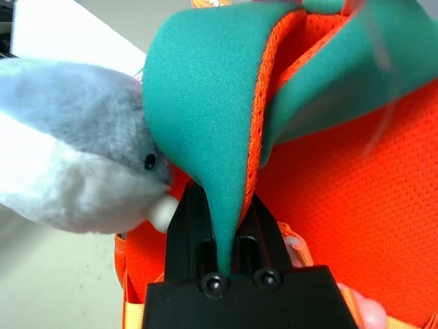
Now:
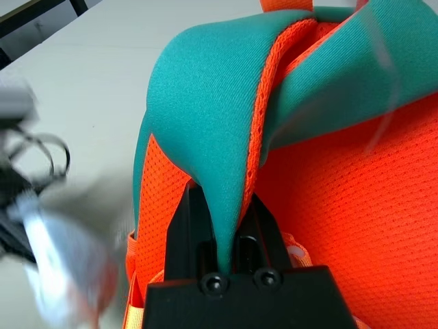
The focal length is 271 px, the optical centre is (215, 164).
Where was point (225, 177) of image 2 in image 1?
moved
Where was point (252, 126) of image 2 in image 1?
moved
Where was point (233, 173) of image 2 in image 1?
moved
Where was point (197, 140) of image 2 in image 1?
moved
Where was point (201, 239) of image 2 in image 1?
on the gripper
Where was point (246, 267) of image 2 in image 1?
on the gripper
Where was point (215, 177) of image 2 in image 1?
moved
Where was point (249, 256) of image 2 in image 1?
on the gripper
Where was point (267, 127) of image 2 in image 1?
on the gripper
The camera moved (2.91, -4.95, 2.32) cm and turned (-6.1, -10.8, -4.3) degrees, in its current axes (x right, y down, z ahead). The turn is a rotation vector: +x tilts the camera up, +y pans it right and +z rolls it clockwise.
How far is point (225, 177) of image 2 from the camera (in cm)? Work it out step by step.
Same point in image 1: it moved, so can't triangulate
Estimated depth ≈ 8.8 cm
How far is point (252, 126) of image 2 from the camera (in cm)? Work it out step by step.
Same point in image 1: it moved, so can't triangulate
Estimated depth ≈ 8.3 cm
